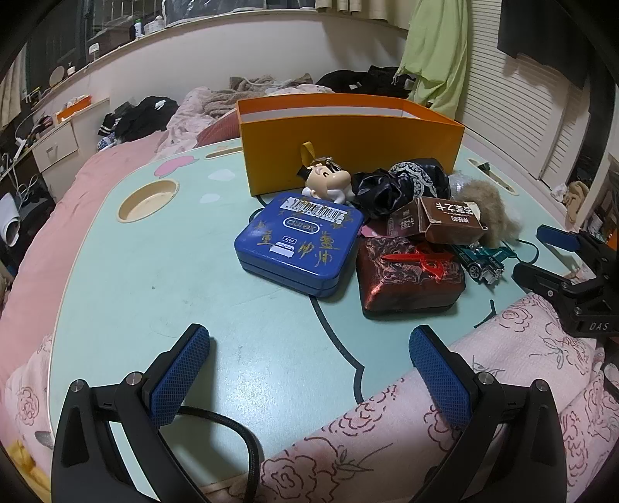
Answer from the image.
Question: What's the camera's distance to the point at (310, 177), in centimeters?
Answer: 16.6 centimeters

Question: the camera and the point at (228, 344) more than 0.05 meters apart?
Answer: yes

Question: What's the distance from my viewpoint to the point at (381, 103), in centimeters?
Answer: 26.5 centimeters

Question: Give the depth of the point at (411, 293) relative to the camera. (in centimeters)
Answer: 10.7 centimeters

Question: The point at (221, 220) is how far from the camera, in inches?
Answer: 7.0 inches

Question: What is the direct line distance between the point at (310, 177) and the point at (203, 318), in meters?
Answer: 0.119 meters

